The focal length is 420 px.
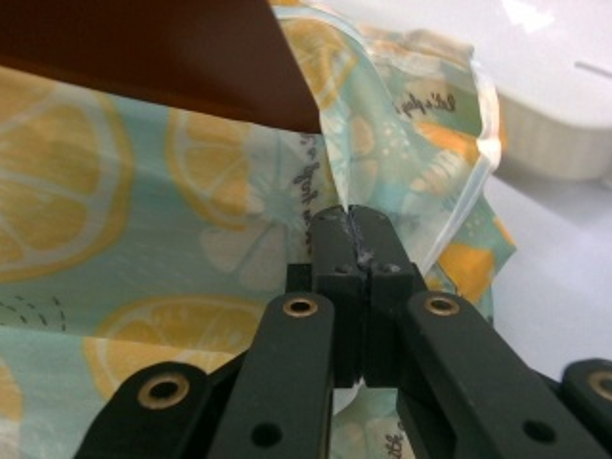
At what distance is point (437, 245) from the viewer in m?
0.111

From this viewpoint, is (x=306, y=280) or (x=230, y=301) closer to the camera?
(x=306, y=280)

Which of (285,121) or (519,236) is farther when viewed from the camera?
(519,236)

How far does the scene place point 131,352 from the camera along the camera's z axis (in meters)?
0.114

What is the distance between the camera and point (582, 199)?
0.568 ft

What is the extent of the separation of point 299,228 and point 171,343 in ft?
0.161

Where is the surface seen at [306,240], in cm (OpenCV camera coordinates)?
(0.0, 0.3, 11.3)

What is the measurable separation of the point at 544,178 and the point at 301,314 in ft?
0.526

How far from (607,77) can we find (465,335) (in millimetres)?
206

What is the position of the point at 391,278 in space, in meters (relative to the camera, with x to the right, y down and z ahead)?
(0.017, 0.009, 0.080)

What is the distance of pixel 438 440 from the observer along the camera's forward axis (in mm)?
65

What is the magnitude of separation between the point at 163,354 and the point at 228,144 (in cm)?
6.1

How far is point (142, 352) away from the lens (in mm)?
115

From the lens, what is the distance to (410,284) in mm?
80

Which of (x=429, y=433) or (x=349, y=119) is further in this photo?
(x=349, y=119)

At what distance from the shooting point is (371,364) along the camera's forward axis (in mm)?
82

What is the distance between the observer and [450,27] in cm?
26.0

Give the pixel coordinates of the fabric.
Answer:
[62, 209]

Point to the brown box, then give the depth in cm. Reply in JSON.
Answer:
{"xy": [109, 48], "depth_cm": 10.3}
